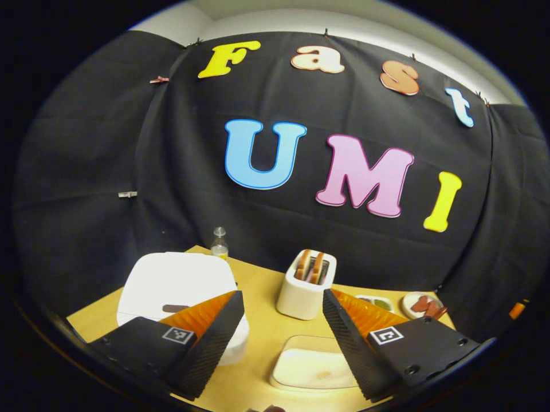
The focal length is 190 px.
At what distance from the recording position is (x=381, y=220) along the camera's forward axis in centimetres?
60.9

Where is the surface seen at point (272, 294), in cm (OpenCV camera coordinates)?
(-0.9, 34.0, 55.1)

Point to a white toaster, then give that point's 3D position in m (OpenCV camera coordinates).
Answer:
[307, 286], at (0.077, 0.220, 0.398)

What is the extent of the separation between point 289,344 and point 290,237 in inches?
17.60

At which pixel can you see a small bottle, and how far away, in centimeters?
(219,245), 64.0 centimeters

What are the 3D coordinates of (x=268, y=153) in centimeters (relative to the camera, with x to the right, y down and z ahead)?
(-2.4, -23.2, 68.0)

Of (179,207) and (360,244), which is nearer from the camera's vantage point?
(360,244)

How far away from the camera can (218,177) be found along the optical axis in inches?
29.49

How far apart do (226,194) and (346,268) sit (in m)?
0.604

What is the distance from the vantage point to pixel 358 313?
0.085m

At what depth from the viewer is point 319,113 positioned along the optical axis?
0.608 meters

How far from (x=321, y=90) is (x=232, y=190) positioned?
603mm

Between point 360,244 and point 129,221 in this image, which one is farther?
point 129,221

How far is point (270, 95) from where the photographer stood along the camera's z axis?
0.626m

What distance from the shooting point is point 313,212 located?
0.671 m

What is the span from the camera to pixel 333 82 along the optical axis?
0.560 m

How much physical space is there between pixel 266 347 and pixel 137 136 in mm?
1117

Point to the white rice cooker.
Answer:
(176,283)

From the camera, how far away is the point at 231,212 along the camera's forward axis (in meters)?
0.748

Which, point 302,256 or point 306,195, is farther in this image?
point 306,195
